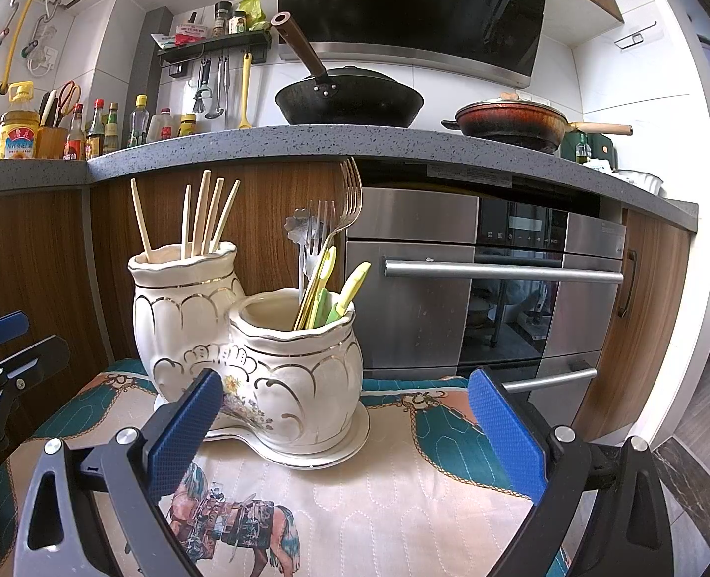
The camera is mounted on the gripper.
> between the point at (599,325) and the point at (368,449) which is further from camera
the point at (599,325)
> between the point at (212,285) and the point at (134,223) which is further from camera
the point at (134,223)
> between the point at (258,439) and the point at (339,517) which is further from camera
the point at (258,439)
> What's the depth to the point at (473,268)?
40.7cm
> What's the 3D distance the point at (339,517) to the point at (599,325)?
64.2cm
